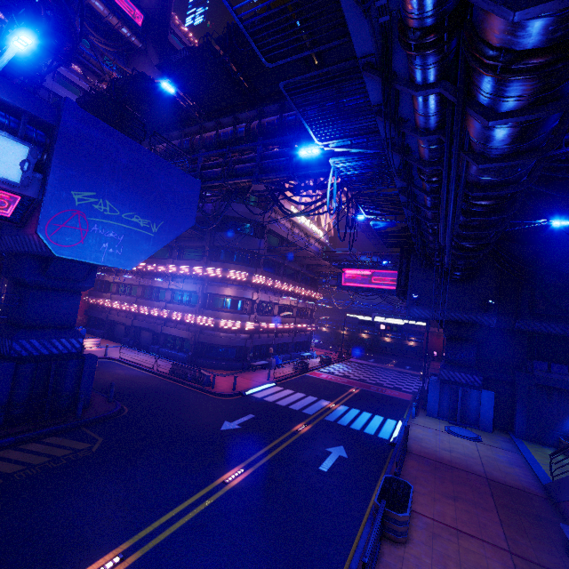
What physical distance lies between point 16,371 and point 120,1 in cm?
5217

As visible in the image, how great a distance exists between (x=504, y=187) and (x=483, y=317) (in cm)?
1645

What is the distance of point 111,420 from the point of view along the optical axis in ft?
46.6

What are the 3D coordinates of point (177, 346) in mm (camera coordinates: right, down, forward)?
(-11050, 6373, 29344)

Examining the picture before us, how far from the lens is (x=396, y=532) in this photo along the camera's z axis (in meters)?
8.50

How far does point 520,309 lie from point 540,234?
6.04 meters

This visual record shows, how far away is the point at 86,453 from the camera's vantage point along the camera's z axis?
11.2m

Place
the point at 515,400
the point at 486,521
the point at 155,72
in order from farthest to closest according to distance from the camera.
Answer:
the point at 155,72 → the point at 515,400 → the point at 486,521

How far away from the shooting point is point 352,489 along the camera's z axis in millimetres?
11227

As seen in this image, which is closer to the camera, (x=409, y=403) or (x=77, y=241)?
(x=77, y=241)

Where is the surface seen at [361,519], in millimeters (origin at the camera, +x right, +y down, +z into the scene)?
(2595, 7936, 9602)

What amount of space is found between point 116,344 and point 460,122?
3603 cm

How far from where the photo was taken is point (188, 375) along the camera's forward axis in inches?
875

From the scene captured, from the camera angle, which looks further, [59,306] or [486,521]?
[59,306]

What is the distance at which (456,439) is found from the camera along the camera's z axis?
1733 cm

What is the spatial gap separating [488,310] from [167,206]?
22135mm

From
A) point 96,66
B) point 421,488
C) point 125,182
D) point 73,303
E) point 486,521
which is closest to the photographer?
point 486,521

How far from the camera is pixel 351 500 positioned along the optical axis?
1051cm

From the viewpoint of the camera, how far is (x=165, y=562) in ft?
23.5

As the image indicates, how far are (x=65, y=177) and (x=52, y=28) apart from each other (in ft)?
49.2

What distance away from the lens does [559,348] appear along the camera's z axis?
18484 millimetres

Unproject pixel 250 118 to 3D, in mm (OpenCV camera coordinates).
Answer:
(-2256, -10928, 18750)

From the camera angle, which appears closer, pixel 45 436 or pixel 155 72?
pixel 45 436
